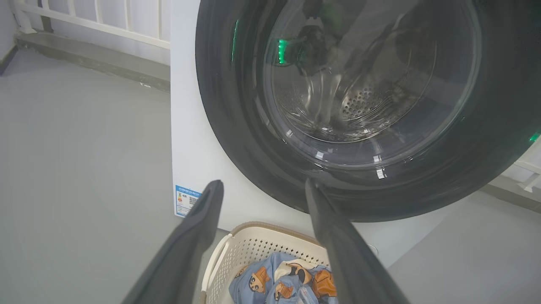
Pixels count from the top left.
depth of the surface at (105, 162)
[inches] Number only.
25.6
What's the distance to the surface at (61, 278) from the camera position (inches)? Number only.
15.2
How much distance separates the camera from the surface at (86, 50) (inches)? Number only.
44.1
Estimate the camera's range to the surface at (352, 146). [inches] Number only.
15.3
What's the z-distance of the surface at (116, 132) from the camera (inches)? Number only.
30.6
Which is further into the scene, the surface at (78, 45) or the surface at (217, 73)?
surface at (78, 45)
